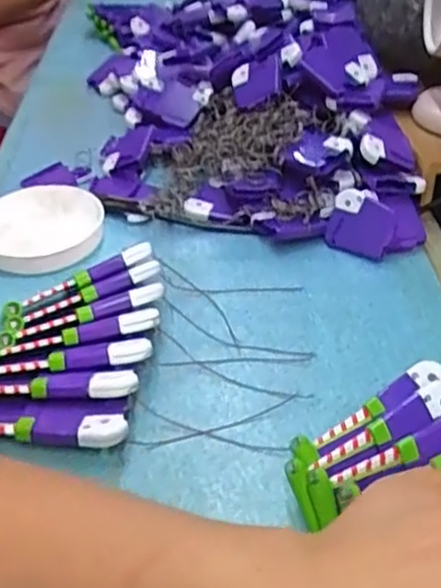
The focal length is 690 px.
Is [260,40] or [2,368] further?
[260,40]

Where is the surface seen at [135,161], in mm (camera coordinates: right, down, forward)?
(-88, -137, 705)

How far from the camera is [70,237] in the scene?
604mm

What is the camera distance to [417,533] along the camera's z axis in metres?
0.266

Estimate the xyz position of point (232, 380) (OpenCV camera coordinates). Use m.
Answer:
(0.009, 0.060, 0.488)

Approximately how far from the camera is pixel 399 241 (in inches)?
23.12

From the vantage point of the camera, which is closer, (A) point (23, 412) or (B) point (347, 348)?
(A) point (23, 412)

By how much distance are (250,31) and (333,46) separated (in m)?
0.133

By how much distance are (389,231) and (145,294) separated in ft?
0.715

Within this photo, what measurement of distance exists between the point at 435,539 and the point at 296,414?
201 mm

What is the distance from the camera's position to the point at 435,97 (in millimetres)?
667

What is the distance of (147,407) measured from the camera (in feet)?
1.542

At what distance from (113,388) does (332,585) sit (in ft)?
0.756

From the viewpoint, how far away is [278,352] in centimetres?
50.9

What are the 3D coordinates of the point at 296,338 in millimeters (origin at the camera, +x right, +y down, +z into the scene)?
(57, 33, 516)

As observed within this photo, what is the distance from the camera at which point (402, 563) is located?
0.834 feet

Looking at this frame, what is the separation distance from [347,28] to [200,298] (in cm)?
35.9

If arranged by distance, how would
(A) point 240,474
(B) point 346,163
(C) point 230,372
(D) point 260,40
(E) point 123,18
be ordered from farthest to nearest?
(E) point 123,18, (D) point 260,40, (B) point 346,163, (C) point 230,372, (A) point 240,474

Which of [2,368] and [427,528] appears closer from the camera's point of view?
[427,528]

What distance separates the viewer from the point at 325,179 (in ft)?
2.046

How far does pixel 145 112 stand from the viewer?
768 millimetres

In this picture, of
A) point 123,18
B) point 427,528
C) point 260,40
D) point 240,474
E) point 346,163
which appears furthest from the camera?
point 123,18

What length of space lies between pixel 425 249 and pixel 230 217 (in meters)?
0.181
